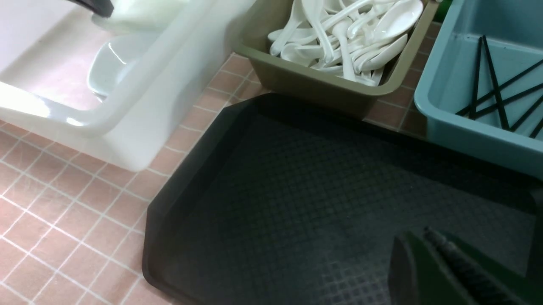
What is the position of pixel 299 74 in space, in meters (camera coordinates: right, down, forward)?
(0.025, -0.103, 0.462)

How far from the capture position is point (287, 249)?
43.2 centimetres

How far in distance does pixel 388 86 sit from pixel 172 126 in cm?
28.6

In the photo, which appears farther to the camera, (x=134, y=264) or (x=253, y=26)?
(x=253, y=26)

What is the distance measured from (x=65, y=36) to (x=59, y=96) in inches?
5.93

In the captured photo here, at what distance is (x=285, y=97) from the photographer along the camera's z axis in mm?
538

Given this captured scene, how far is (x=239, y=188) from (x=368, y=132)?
0.18 m

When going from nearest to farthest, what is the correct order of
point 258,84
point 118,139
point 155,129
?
1. point 118,139
2. point 155,129
3. point 258,84

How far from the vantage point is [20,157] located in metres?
0.53

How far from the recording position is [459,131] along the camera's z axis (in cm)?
42.9

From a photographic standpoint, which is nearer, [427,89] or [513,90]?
[427,89]

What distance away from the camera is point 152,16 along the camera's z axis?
66.6 cm

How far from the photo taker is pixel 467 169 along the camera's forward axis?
1.555 feet

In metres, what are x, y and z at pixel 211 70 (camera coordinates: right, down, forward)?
(-0.101, -0.131, 0.570)

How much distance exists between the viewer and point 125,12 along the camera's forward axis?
2.214ft

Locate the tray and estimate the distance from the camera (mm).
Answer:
[296,190], 471 mm

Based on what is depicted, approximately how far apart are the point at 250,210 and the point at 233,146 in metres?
0.09

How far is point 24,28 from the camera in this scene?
65.1cm
